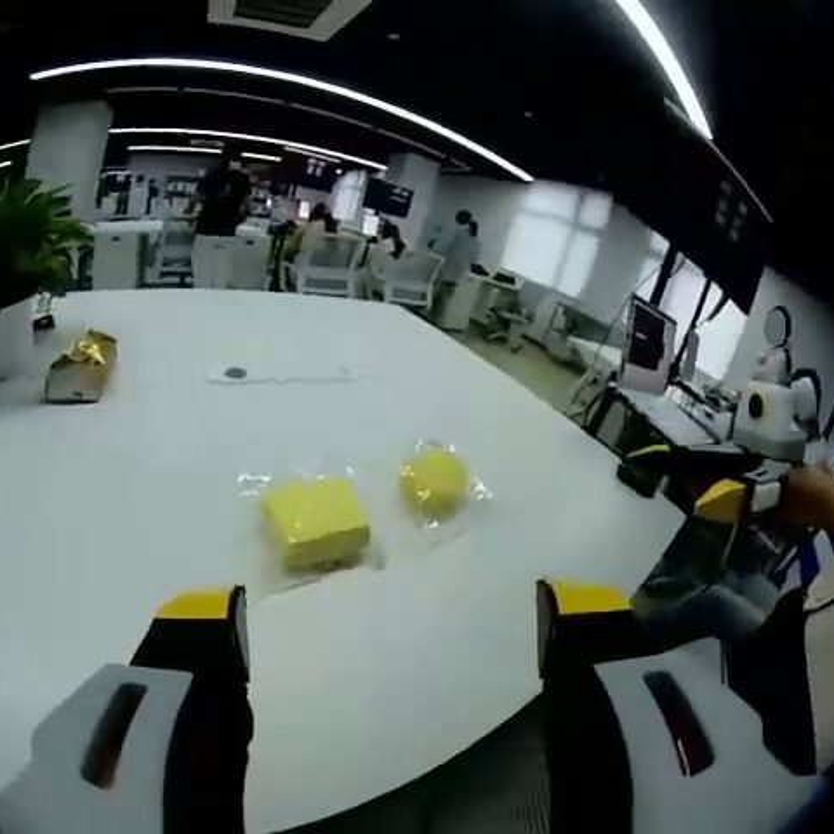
### If the round yellow silicone block seen at (433, 478) were in the middle of the frame, which direction, right or left, would the camera turn to put the wrapper seen at (79, 374) there instead?
left

### If things can only be pushed rightward in the camera's view, which of the round yellow silicone block seen at (433, 478) or the wrapper seen at (79, 374) should be pushed to widen the gap between them?
the round yellow silicone block

